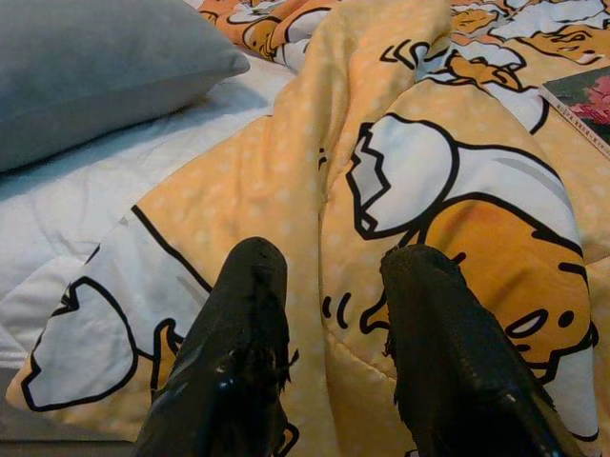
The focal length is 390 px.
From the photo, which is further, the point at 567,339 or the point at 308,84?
the point at 308,84

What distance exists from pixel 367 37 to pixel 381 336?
0.320 m

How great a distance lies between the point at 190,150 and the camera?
0.424 meters

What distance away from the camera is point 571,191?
307mm

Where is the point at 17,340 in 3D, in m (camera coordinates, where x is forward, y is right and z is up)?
(0.358, -0.260, -0.104)

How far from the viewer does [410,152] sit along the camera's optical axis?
32.2 centimetres

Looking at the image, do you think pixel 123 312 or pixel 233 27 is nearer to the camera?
pixel 123 312

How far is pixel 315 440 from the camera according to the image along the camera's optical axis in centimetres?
32.8

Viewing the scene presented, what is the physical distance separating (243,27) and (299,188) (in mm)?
469

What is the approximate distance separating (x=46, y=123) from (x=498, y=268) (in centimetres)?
43.1

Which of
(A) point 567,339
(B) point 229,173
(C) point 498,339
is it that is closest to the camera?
(C) point 498,339

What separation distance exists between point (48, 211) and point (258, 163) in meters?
0.218

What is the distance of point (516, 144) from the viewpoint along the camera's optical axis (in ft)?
1.020

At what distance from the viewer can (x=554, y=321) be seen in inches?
10.58

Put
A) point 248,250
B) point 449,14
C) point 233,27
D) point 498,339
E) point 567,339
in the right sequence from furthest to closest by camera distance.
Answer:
1. point 233,27
2. point 449,14
3. point 567,339
4. point 248,250
5. point 498,339

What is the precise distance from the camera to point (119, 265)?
0.326 meters

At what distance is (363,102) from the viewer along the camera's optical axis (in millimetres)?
362

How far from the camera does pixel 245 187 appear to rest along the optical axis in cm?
32.6

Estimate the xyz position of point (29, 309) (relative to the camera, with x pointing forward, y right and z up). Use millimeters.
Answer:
(352, -246, -75)

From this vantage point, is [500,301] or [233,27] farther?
[233,27]

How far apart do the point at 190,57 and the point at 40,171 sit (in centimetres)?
20.4

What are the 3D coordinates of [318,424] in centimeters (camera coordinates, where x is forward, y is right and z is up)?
(32.4, 1.3, -16.4)

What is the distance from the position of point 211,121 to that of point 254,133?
108 mm
